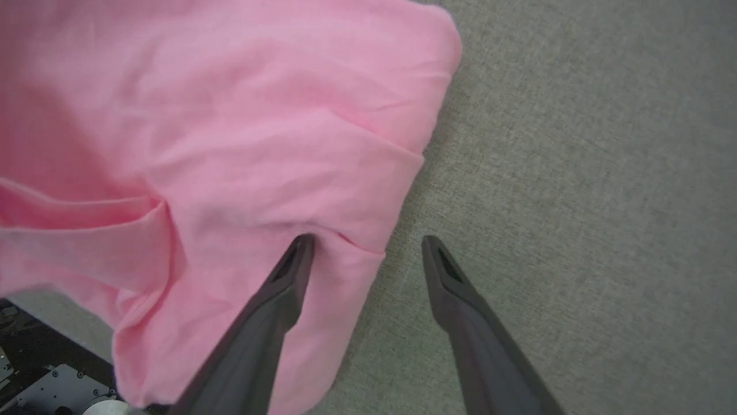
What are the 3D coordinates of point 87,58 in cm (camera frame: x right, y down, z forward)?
(-13.0, -6.9, 12.6)

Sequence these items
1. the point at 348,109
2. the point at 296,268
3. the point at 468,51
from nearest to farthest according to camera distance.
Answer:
the point at 296,268 < the point at 348,109 < the point at 468,51

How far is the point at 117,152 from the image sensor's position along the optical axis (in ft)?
0.41

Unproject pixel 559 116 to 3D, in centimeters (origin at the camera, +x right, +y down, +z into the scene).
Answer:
(9.5, -4.4, 13.8)

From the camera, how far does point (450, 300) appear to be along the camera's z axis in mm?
78

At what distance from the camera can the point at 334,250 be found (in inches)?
4.43

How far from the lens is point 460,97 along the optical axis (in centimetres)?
13.4

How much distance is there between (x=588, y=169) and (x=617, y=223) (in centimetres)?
3.1

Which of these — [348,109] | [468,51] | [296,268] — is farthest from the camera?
[468,51]

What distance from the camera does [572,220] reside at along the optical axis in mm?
136

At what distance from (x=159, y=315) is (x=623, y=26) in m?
0.28

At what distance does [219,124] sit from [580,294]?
0.18 m

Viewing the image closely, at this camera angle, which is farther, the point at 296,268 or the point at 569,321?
the point at 569,321

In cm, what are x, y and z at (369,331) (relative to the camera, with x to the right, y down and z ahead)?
(0.1, 6.0, 13.5)

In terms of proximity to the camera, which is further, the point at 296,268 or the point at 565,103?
the point at 565,103

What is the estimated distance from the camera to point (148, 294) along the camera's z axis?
0.416ft

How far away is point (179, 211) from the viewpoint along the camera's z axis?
12.0 cm

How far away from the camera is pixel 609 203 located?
13.7 cm

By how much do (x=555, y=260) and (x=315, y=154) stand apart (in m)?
0.12

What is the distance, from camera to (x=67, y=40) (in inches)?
5.00

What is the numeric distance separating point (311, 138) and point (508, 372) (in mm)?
93

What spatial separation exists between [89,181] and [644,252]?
268 millimetres
